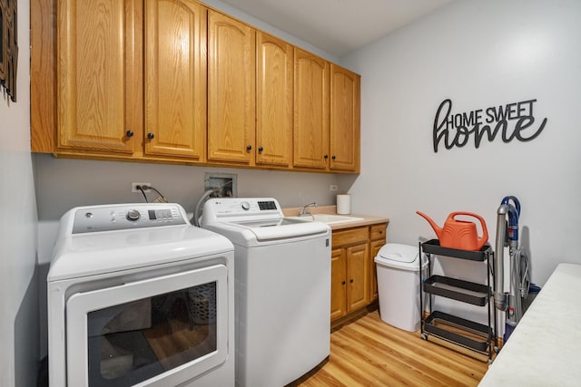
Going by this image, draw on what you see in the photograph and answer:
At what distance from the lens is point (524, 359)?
23.5 inches

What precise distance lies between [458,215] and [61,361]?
2495 millimetres

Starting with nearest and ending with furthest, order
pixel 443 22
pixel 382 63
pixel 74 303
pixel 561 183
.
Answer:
pixel 74 303 < pixel 561 183 < pixel 443 22 < pixel 382 63

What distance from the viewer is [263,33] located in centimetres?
211

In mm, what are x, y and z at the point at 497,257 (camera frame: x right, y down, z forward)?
(1289, 401, 1701)

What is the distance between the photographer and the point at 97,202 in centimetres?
173

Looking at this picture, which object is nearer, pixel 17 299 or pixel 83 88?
pixel 17 299

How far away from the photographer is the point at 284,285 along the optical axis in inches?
61.8

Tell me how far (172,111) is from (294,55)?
119 centimetres

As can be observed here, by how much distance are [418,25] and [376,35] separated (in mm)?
401

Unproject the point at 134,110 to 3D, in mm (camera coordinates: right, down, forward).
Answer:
(-902, -484, 1585)

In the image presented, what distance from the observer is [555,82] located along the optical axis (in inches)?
71.2

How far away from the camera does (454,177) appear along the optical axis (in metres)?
2.28

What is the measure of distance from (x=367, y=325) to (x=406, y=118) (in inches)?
75.7

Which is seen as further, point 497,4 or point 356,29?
point 356,29

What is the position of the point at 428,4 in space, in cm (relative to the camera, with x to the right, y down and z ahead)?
(115, -157, 226)

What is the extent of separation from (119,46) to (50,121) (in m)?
0.54

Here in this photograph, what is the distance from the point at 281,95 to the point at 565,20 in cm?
194

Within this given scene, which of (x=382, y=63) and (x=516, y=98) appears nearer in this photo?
(x=516, y=98)

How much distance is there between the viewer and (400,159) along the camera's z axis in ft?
8.67

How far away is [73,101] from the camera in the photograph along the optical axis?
141cm

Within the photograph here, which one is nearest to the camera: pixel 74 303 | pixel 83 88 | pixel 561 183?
pixel 74 303

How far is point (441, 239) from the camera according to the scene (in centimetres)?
211
